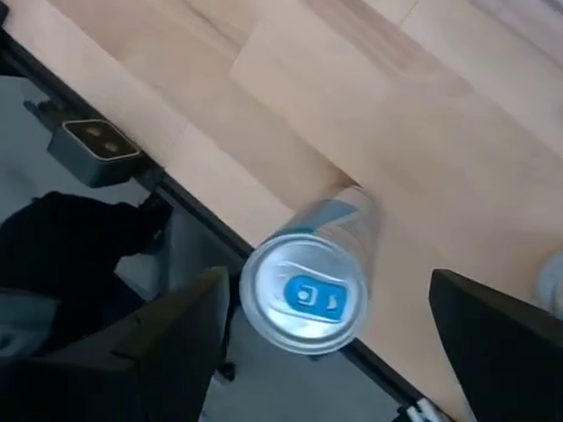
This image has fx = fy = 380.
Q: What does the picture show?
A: A drinks can with a silver lid and a blue tab stands at the edge of a wooden table, with dark gripper fingers on either side.
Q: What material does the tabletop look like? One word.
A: Wood
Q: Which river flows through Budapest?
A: The Danube flows through Budapest.
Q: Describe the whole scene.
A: A can with a silver top and blue pull tab is near the edge of a light wooden tabletop, seen from above between two dark gripper fingers. A small dark box with two round features is by the table edge. Below the table there is a grey floor and some black material on the left.
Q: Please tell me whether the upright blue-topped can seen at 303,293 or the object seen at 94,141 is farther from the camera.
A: object seen at 94,141
